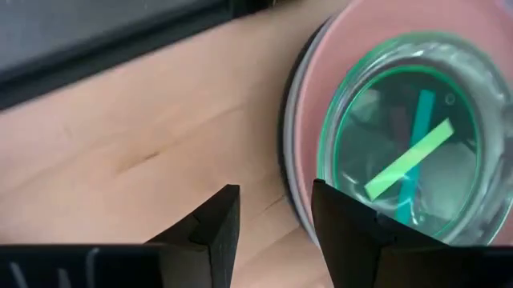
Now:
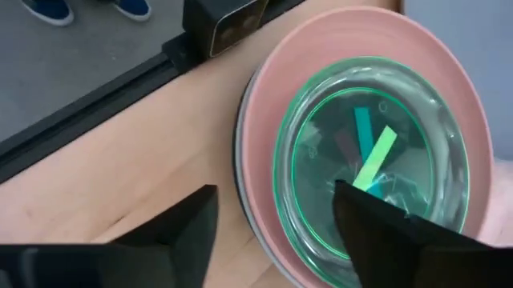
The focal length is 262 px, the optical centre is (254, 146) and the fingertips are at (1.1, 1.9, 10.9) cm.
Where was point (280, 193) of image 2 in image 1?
[322, 160]
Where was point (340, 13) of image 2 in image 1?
out of view
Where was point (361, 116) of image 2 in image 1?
[425, 101]
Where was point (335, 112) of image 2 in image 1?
[401, 87]
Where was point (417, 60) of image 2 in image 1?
[495, 46]
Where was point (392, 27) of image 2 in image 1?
[479, 7]
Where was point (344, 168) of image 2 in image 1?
[390, 144]
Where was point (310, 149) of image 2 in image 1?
[360, 117]
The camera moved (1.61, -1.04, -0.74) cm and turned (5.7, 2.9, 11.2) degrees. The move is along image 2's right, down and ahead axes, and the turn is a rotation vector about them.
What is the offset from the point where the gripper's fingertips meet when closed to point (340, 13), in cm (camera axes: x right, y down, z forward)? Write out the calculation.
Same point in image 1: out of view, so can't triangulate
Estimated depth: about 17.1 cm
Right of the camera = (x - centre x) * depth / focal length = (340 - 254) * 17.1 / 262 = 5.6 cm
Down from the camera = (y - centre y) * depth / focal length = (13 - 146) * 17.1 / 262 = -8.7 cm
From the fingertips = (right, down, depth) - fingertips = (5.6, -8.7, 17.1) - (1.1, 1.9, 10.9) = (4.5, -10.6, 6.2) cm
Between the fingers? no
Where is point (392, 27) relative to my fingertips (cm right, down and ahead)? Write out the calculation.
Same point in image 1: (479, 7)
Lens distortion: small
With the camera's turn undone = (479, 7) rotated by (-5.7, -2.9, -11.2) degrees = (421, 8)
Parallax in x = 421 - 392 = 29 px
Pixels from centre = 421 - 254 = 167 px
Depth = (focal length * move right - pixels from centre * move ahead) / parallax = (262 * 1.61 - 167 * (-0.74)) / 29 = (421.82 - (-123.58)) / 29 = 545.4 / 29 = 18.8 cm
Right of the camera: about 10.0 cm
Down from the camera: about -8.7 cm
From the fingertips = (right, down, depth) - fingertips = (10.0, -8.7, 18.8) - (1.1, 1.9, 10.9) = (8.9, -10.6, 7.9) cm
Between the fingers? no
